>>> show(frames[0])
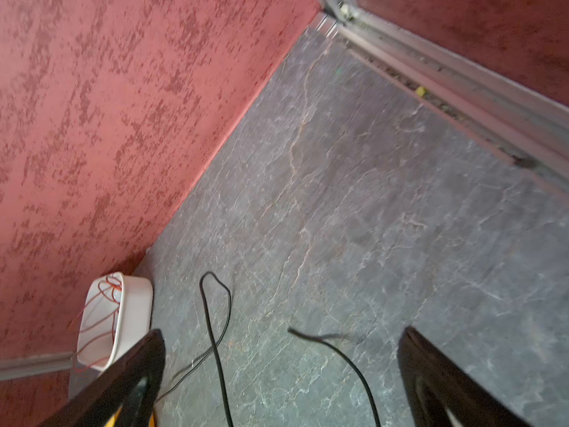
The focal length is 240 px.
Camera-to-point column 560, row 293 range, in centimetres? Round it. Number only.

16

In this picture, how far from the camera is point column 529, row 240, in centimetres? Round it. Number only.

17

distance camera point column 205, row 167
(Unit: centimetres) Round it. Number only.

50

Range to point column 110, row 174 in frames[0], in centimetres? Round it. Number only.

43

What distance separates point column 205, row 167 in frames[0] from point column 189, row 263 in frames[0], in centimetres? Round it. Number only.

19

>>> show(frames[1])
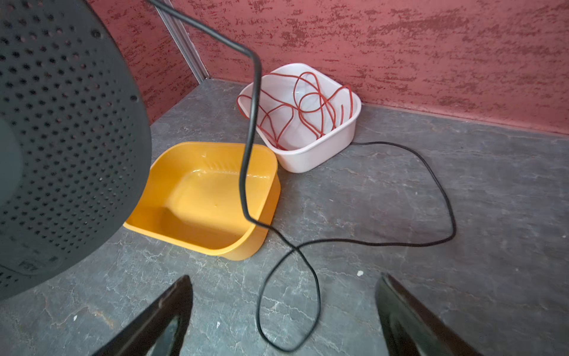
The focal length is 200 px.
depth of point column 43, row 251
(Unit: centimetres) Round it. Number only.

12

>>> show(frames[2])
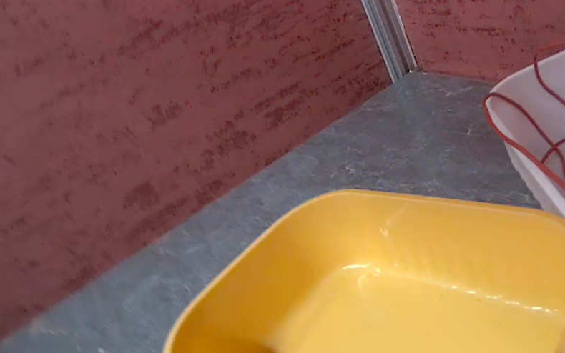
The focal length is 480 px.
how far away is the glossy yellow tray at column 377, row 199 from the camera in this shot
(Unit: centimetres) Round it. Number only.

34

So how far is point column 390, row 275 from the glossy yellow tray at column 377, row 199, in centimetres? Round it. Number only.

6

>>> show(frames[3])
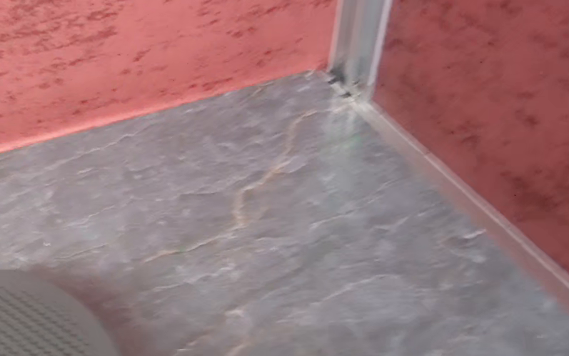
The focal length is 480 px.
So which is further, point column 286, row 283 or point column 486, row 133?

point column 486, row 133

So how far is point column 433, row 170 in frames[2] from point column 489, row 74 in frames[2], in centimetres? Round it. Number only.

22

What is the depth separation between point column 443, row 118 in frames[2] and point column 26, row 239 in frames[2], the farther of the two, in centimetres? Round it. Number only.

15

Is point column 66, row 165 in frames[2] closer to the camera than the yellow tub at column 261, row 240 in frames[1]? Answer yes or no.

No

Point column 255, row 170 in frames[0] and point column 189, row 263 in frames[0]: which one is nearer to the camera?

point column 255, row 170 in frames[0]

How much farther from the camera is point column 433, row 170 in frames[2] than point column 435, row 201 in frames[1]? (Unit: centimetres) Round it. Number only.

20

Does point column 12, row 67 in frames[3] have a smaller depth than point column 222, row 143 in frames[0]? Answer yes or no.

Yes

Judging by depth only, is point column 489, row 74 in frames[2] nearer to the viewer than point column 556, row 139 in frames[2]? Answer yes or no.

No

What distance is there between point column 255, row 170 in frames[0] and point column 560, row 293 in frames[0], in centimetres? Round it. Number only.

33

